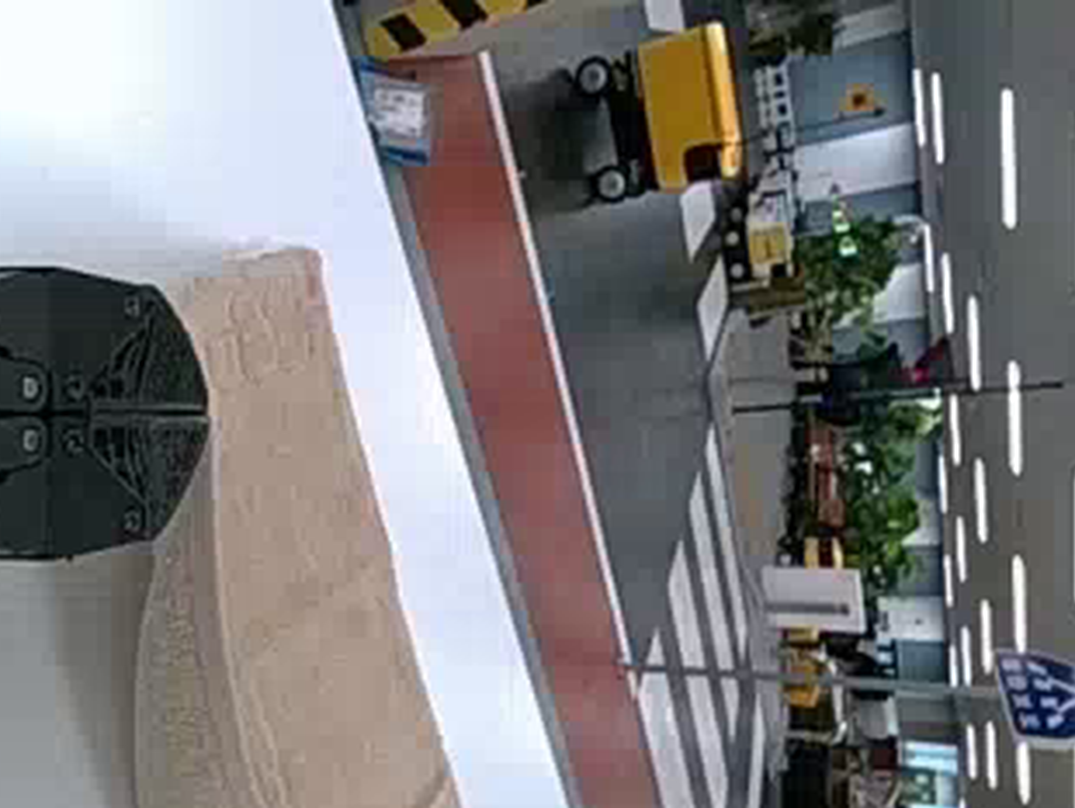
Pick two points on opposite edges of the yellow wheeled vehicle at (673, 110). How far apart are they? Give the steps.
Physical size ≈ 61.4 cm
Endpoints: (612, 121), (735, 100)
Size in the image = √((735 − 612)² + (121 − 100)²) = 125 px
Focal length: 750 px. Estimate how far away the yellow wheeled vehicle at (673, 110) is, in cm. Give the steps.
Distance from the camera = focal length × physical size ÷ size in the image = 750 × 61.4 ÷ 125 = 368.4 cm
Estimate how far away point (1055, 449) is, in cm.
645.0
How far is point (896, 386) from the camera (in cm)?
634.4
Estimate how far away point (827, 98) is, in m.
13.28
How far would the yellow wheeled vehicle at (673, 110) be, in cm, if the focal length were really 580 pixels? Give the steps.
Distance from the camera = focal length × physical size ÷ size in the image = 580 × 61.4 ÷ 125 = 284.9 cm
